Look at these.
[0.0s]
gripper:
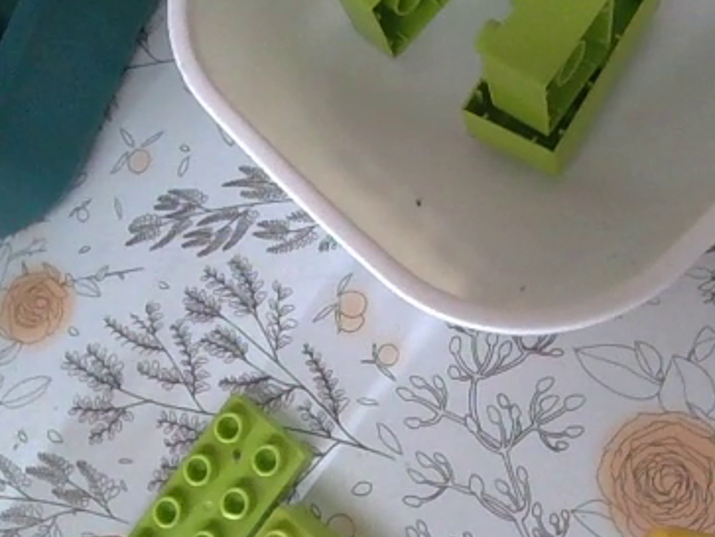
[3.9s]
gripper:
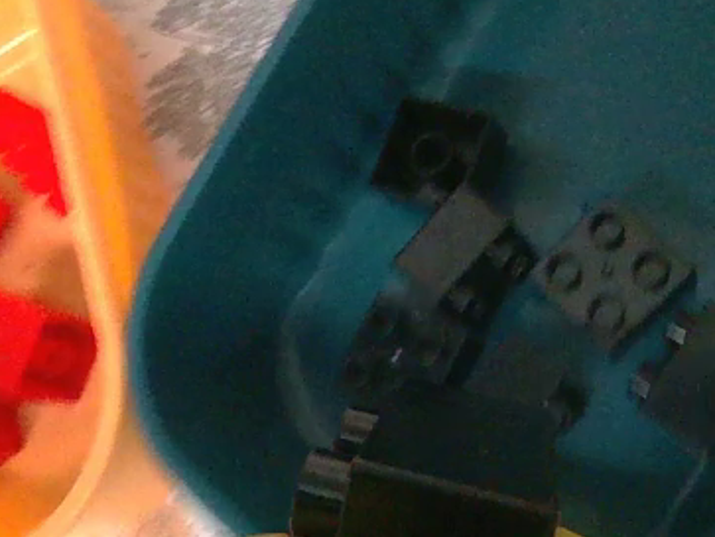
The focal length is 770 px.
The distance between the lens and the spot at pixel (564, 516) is 21.3 cm.
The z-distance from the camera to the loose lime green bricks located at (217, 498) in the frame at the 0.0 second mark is 23.4 cm.
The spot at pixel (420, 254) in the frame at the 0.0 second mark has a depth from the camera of 24.0 cm.
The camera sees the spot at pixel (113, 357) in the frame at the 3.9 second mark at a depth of 21.0 cm.
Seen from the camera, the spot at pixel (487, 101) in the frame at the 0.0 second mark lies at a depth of 22.4 cm.
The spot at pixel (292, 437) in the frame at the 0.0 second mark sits 23.7 cm from the camera.
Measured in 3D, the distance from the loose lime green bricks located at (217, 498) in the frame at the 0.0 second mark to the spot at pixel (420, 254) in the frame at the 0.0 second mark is 9.7 cm.
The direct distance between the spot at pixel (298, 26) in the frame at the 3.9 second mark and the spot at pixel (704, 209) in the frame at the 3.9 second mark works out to 12.5 cm.
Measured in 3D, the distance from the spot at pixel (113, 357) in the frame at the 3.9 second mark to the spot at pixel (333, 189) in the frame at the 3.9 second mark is 8.6 cm.
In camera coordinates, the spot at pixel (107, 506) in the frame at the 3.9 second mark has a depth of 22.3 cm.
